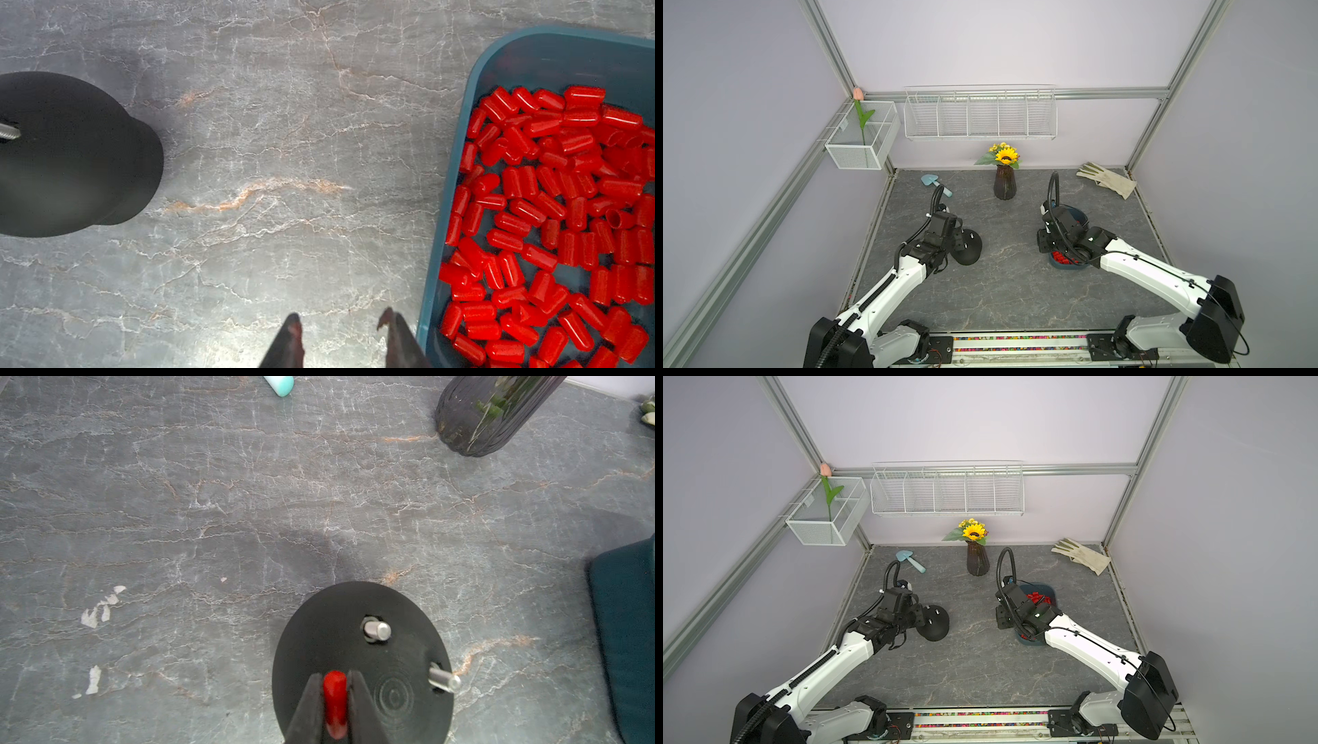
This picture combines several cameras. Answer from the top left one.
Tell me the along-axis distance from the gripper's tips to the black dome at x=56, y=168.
The black dome at x=56, y=168: 4.2 in.
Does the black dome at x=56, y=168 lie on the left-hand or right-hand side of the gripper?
Left, judging by the image.
